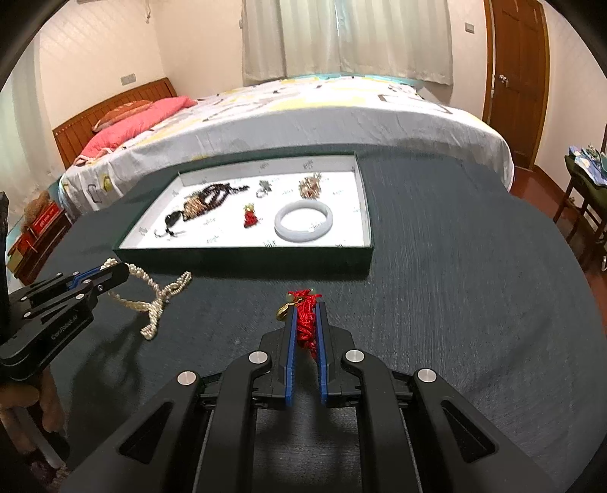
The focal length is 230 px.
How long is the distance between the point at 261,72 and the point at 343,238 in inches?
74.97

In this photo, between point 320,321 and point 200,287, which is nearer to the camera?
point 320,321

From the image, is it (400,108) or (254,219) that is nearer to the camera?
(254,219)

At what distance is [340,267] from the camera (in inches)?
8.27

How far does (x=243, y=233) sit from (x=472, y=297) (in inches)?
10.26

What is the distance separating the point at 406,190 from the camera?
1.036ft

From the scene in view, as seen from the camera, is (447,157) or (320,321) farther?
(447,157)

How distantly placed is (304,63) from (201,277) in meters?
1.830

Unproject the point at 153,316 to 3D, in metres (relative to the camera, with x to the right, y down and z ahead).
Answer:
(-0.154, 0.063, 0.192)

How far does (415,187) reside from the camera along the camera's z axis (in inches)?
12.69

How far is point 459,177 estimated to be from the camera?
0.349 meters

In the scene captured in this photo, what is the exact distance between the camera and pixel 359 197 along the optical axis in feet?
0.948

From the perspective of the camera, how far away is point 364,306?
191mm

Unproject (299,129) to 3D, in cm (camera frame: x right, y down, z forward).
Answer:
(-1.6, -28.7, 48.4)

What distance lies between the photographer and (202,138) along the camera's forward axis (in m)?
0.538

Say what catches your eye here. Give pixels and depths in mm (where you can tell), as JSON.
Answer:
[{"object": "red tassel charm", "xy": [305, 322], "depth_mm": 114}, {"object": "necklace", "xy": [158, 300]}, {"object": "tray", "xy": [243, 252], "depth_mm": 207}]

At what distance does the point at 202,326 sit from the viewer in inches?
7.50

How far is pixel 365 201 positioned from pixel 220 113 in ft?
2.416
